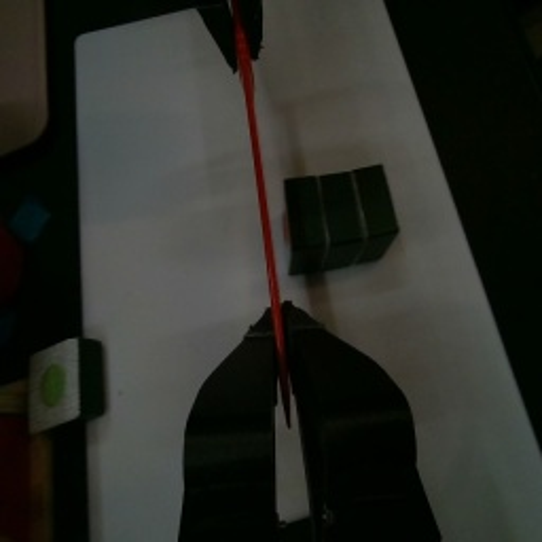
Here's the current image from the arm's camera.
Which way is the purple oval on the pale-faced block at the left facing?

The oval on that block is green, not purple, and it faces up towards the camera.

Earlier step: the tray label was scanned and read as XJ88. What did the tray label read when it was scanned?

The tray label read XJ88.

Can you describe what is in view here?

In dim light, black gripper fingers reach in from the bottom, and a thin red strip runs from them to another dark, pointed shape at the top. Below them is a white board with a dark, banded block on it. A pale-faced block sits at the board's left edge, with other colourful items further left.

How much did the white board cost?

The photo doesn't show what the board cost, so I can't tell.

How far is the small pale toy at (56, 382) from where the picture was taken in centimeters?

That's 18.3 centimeters.

